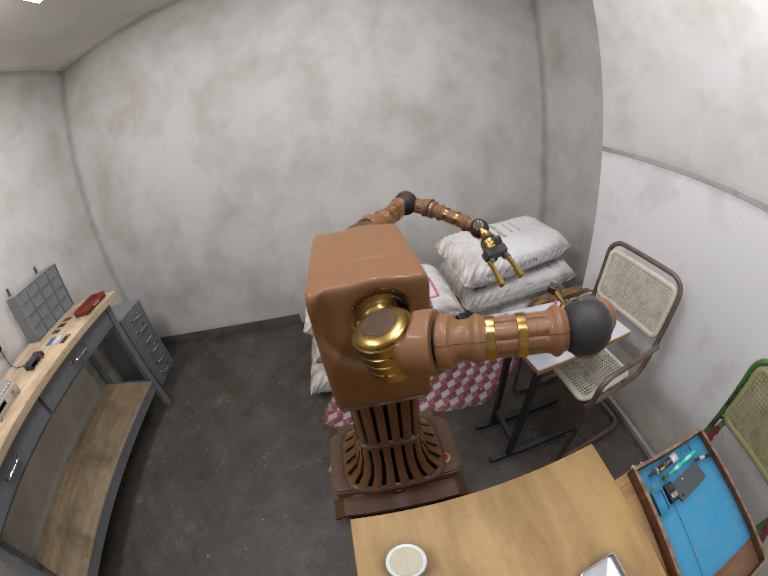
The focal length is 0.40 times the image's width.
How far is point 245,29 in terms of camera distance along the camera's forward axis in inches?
48.80

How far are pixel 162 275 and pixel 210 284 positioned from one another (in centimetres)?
43.3

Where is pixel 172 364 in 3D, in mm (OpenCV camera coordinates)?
(-1722, 623, 2003)

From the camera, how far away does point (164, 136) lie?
1.463m

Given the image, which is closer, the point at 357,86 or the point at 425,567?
the point at 425,567

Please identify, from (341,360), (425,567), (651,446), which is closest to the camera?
(425,567)

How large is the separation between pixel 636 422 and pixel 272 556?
186.0 centimetres

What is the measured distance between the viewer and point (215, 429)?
148.5 centimetres

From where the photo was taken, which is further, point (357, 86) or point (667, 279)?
point (357, 86)

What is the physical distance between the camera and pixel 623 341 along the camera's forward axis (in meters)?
1.207

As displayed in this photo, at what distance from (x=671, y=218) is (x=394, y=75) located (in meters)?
1.682

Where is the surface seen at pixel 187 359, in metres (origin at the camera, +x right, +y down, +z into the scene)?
(-1.589, 0.578, 2.056)

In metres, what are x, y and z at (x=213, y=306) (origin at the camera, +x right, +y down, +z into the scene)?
(-1.351, 0.147, 2.145)

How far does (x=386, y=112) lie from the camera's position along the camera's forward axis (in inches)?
66.09

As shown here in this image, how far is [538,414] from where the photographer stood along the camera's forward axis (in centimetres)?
137.0

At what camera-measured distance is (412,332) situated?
438 millimetres

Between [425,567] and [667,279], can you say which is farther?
[667,279]

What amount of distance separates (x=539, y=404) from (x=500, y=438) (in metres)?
0.296

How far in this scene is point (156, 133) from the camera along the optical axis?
1.436m

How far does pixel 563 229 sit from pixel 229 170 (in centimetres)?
237.3

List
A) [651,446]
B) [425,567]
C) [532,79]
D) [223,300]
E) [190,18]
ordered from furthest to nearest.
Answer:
[223,300] → [532,79] → [190,18] → [651,446] → [425,567]

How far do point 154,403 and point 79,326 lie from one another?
94.5 cm

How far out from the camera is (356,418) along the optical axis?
2.617 ft
